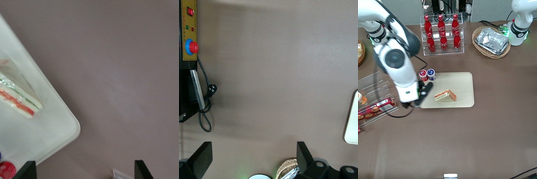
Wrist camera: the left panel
Q: Compute the lateral displacement of the sandwich near [10, 93] from the center of the fingertips. Give it in mm.
A: left 171 mm
Q: need the TCP aimed at the sandwich near [10, 93], camera frame up or down?
A: up
Q: Along the line the hand is pointing, how far ahead of the fingertips does the sandwich near [10, 93] lie? Give it in mm.
A: approximately 199 mm
